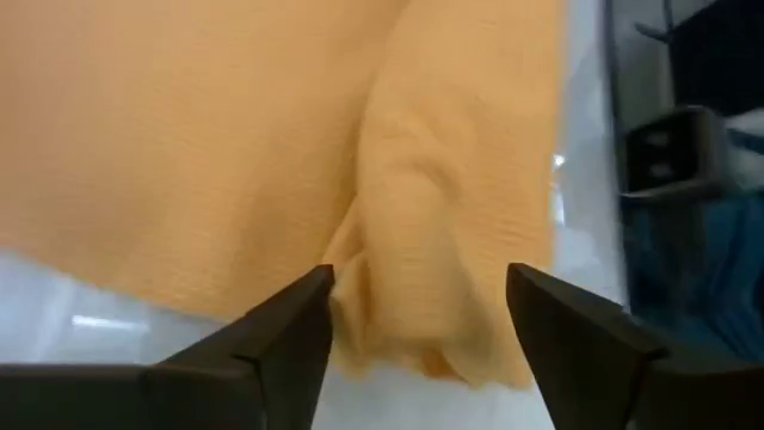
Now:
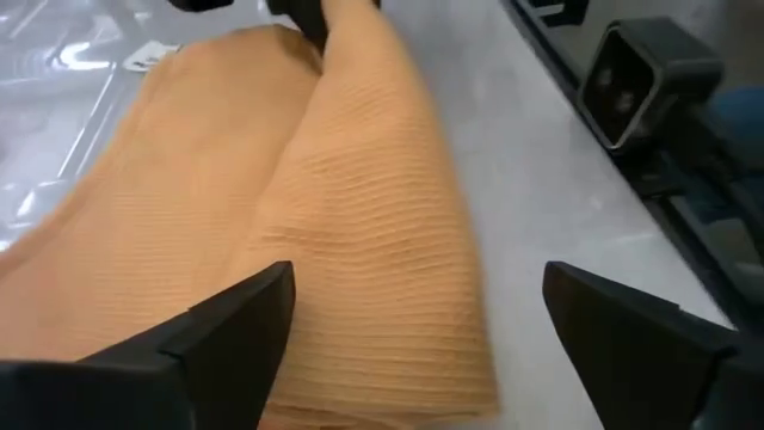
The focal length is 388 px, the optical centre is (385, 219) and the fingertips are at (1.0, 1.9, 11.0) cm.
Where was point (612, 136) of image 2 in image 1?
[632, 186]
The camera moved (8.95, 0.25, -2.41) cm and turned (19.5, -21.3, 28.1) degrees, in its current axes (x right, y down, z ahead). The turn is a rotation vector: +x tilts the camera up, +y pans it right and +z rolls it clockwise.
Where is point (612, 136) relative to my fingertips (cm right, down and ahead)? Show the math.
Same point in image 1: (632, 186)
Lens distortion: small
Corrected for the turn = (632, 186) rotated by (-19.5, 21.3, -28.1) degrees = (858, 130)
Parallax in x = 858 - 612 = 246 px
Pixels from centre = 858 - 385 = 473 px
Depth = (focal length * move right - pixels from centre * move ahead) / parallax = (388 * 8.95 - 473 * (-2.41)) / 246 = (3472.6 - (-1139.93)) / 246 = 4612.53 / 246 = 18.8 cm
Right of the camera ≈ 11.2 cm
Down from the camera ≈ -4.0 cm
From the fingertips = (right, down, depth) - fingertips = (11.2, -4.0, 18.8) - (1.0, 1.9, 11.0) = (10.2, -5.9, 7.8) cm
Would closing now pinch that exact spot? no
